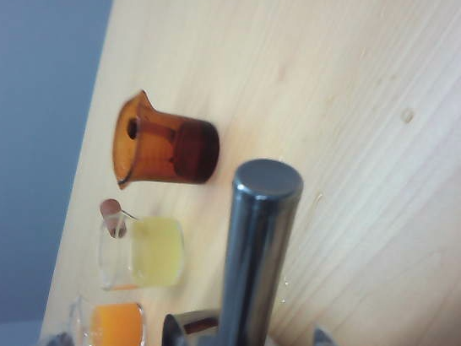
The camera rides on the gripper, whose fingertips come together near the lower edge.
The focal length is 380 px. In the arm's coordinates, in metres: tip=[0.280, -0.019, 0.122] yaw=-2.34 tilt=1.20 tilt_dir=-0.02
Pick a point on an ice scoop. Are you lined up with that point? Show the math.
Ice scoop: at (246, 265)
Where the gripper would land, going straight down: (424, 319)
Offset right in the image ~ -0.001 m
Offset up in the image ~ 0.018 m
Image right, in the arm's axes = (cos(yaw), sin(yaw)) = (cos(-2.34), sin(-2.34)) = (-0.696, -0.718)
Image up, in the arm's axes = (-sin(yaw), cos(yaw)) = (0.718, -0.696)
Move = offset right * image right + offset up * image up = -0.001 * (-0.696, -0.718) + 0.018 * (0.718, -0.696) = (0.014, -0.012) m
Goal = tip + move = (0.280, -0.019) + (0.014, -0.012) = (0.294, -0.031) m
Length of the move = sqrt(0.014**2 + (-0.012)**2) = 0.018 m
Lined up (within 0.02 m)? 0.018 < 0.02, so yes
